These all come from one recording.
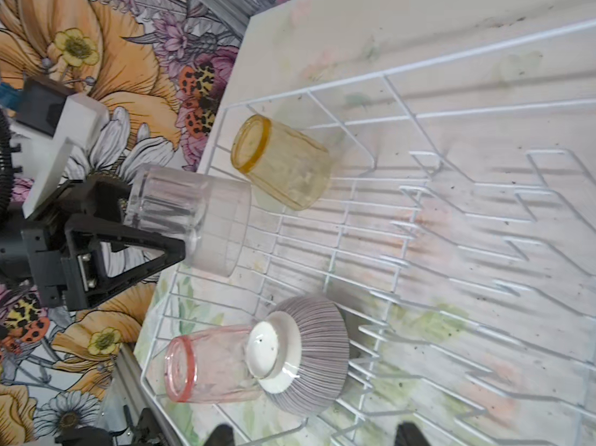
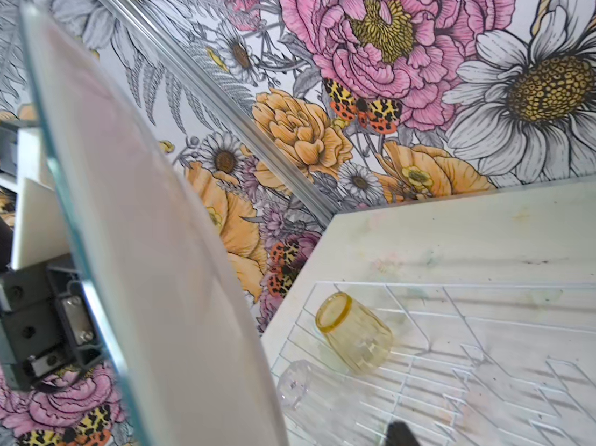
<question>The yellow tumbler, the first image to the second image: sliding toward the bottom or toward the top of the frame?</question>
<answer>toward the bottom</answer>
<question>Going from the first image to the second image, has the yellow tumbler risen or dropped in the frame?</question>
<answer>dropped</answer>
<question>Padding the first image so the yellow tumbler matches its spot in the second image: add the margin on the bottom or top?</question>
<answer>top</answer>
